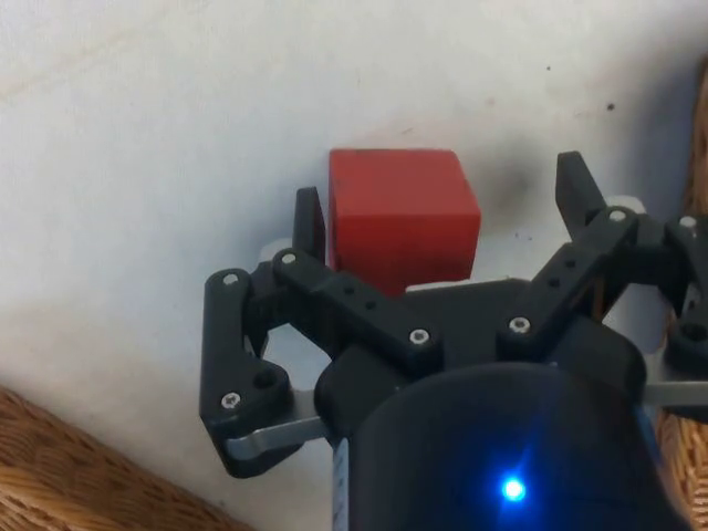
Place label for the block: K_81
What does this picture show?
A black robotic gripper with open fingers is positioned around a red block on a whitish surface, with brown woven wicker at the edges.

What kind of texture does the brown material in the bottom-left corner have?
Woven wicker texture

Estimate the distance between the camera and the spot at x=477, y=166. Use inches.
10.7

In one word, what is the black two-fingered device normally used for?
Gripping

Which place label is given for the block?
K_81

